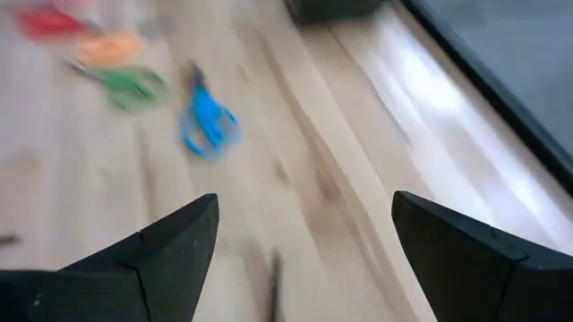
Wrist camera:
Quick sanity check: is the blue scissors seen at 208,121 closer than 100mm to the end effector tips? no
